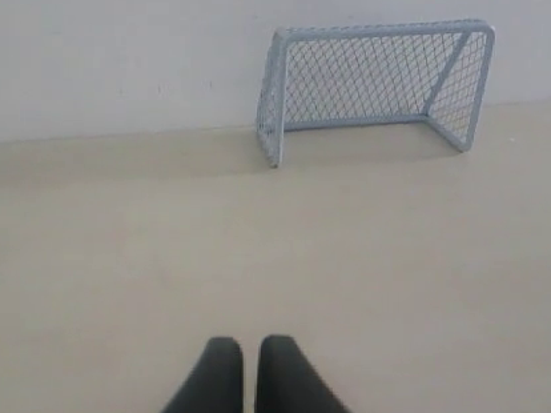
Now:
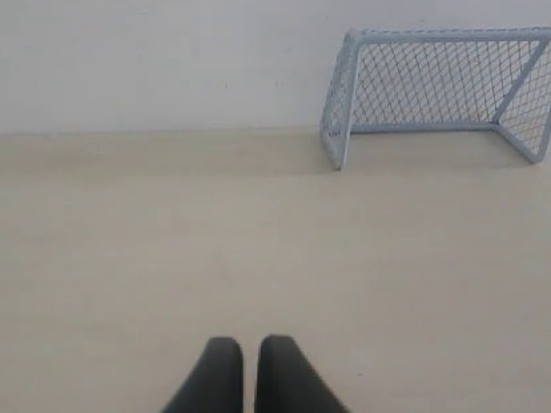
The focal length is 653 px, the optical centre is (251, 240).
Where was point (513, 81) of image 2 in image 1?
[439, 73]
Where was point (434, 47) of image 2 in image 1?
[361, 42]
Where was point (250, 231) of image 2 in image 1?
[190, 233]
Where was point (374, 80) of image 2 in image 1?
[306, 77]
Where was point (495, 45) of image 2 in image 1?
[420, 39]
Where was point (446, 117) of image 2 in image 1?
[378, 111]
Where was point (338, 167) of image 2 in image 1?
[275, 164]
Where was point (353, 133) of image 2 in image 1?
[287, 131]
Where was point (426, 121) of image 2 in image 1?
[358, 116]
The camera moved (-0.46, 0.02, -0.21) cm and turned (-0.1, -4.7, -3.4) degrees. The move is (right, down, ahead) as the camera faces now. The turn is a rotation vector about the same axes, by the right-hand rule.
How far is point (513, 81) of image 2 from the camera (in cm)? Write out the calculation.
Same point in image 1: (439, 73)
Lens distortion: small
With the camera's turn undone = (439, 73) rotated by (0.1, 4.7, 3.4) degrees = (509, 80)
Disparity in x = 509 - 513 = -4 px, too small to triangulate
Depth: about 66.6 cm
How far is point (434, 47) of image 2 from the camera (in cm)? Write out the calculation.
Same point in image 1: (361, 42)
Lens distortion: small
With the camera's turn undone = (361, 42) rotated by (0.1, 4.7, 3.4) degrees = (429, 46)
Disparity in x = 429 - 434 = -5 px, too small to triangulate
Depth: about 64.6 cm
